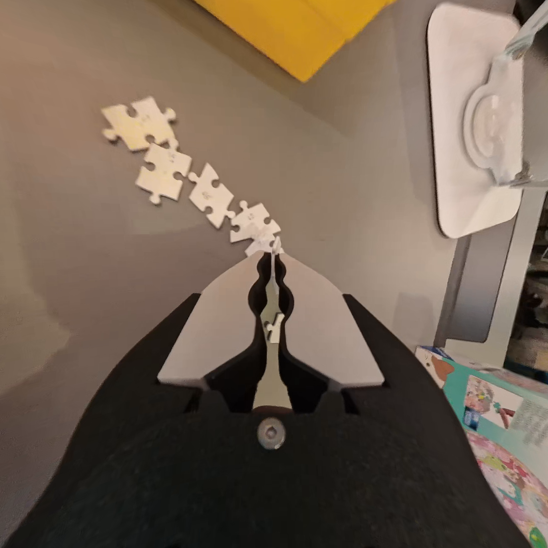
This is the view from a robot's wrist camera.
| camera depth of pixel column 174, row 334 | 8 centimeters |
| distance from camera to pixel column 184, row 280 | 16 centimeters |
| distance pixel column 535, row 73 to pixel column 346, row 193 | 35 centimeters |
| farther item, pixel column 344, row 12 vs pixel column 535, row 73 | pixel column 535, row 73 |
| camera-to-pixel column 542, row 380 distance | 142 centimeters |
| distance to pixel column 346, row 193 minus distance to pixel column 420, row 390 | 15 centimeters |
